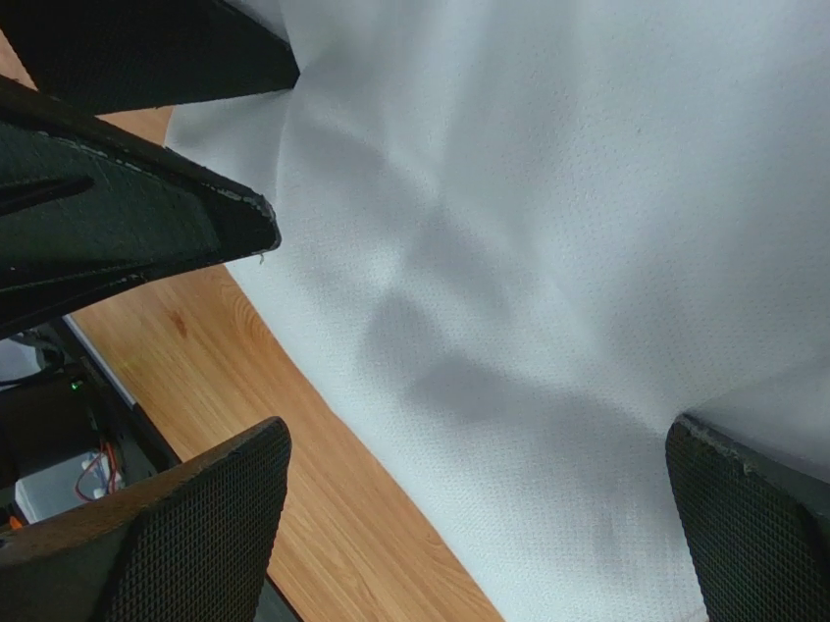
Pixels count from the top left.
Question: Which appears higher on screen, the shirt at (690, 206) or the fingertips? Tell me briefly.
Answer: In the photo, the shirt at (690, 206) appears higher than the fingertips.

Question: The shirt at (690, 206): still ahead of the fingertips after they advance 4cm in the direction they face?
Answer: No

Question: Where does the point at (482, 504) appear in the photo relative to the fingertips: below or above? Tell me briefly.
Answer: The point at (482, 504) appears below the fingertips in the photo.

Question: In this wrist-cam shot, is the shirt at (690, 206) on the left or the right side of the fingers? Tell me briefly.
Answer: To grasp the shirt at (690, 206), the jaws have to slide right.

